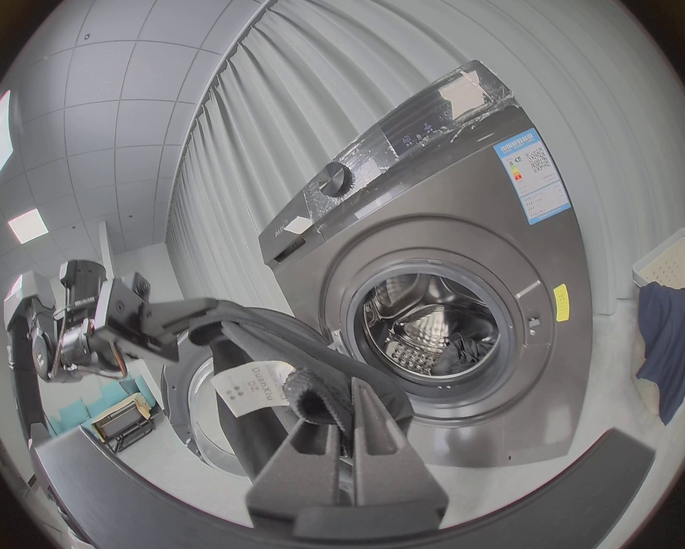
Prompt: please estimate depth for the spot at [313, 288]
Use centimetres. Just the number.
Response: 42.9

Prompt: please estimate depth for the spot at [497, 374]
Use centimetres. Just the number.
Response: 25.3

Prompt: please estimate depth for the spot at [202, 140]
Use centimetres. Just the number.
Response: 147.9

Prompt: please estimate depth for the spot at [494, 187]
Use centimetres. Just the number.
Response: 19.5

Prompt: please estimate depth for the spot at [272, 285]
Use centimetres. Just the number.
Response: 132.9

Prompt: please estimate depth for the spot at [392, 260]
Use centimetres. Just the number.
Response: 31.9

